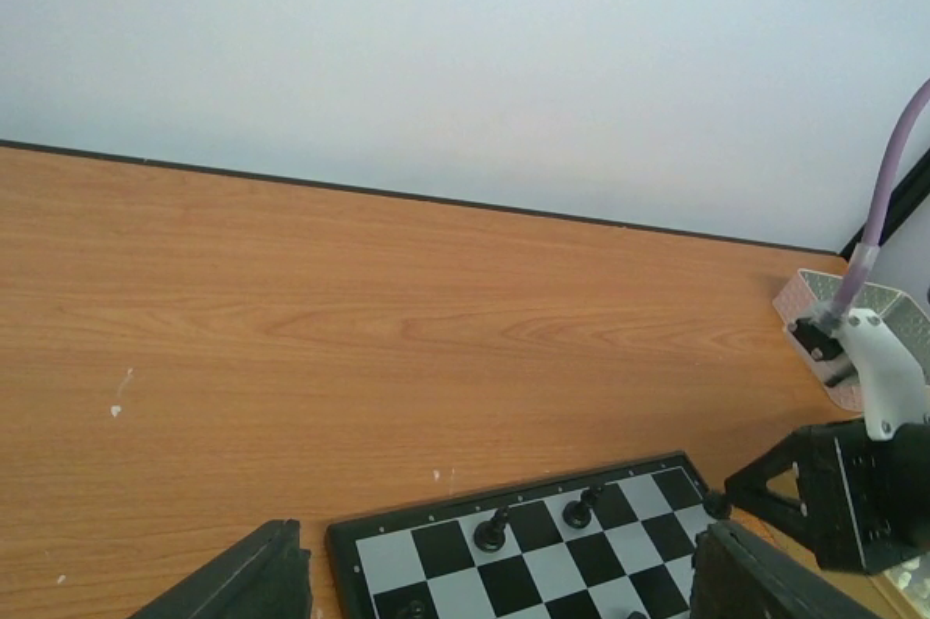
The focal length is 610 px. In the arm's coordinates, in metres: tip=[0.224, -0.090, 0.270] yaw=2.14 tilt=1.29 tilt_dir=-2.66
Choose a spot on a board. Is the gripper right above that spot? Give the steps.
Board: at (525, 618)
Going straight down, the gripper lands: below the picture
Gap right in the picture ≈ 0.092 m
Gap up in the picture ≈ 0.104 m
Picture right, in the arm's axes = (cos(yaw), sin(yaw)) = (cos(2.14), sin(2.14)) = (-0.539, 0.842)
Picture up, in the arm's axes = (-sin(yaw), cos(yaw)) = (-0.842, -0.539)
Move = gap right × picture right + gap up × picture up = 0.092 × (-0.539, 0.842) + 0.104 × (-0.842, -0.539) = (-0.137, 0.021) m
Target = tip + move = (0.224, -0.090) + (-0.137, 0.021) = (0.087, -0.069) m
Length of the move = √((-0.137)² + 0.021²) = 0.139 m
Lined up (within 0.02 m)? 0.139 ≥ 0.02, so no
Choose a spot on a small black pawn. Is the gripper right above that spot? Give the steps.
Small black pawn: at (578, 512)
Going straight down, the gripper lands: below the picture
Gap right in the picture ≈ 0.128 m
Gap up in the picture ≈ 0.176 m
Picture right, in the arm's axes = (cos(yaw), sin(yaw)) = (cos(2.14), sin(2.14)) = (-0.539, 0.842)
Picture up, in the arm's axes = (-sin(yaw), cos(yaw)) = (-0.842, -0.539)
Move = gap right × picture right + gap up × picture up = 0.128 × (-0.539, 0.842) + 0.176 × (-0.842, -0.539) = (-0.217, 0.013) m
Target = tip + move = (0.224, -0.090) + (-0.217, 0.013) = (0.007, -0.077) m
Length of the move = √((-0.217)² + 0.013²) = 0.217 m
Lined up (within 0.02 m)? 0.217 ≥ 0.02, so no
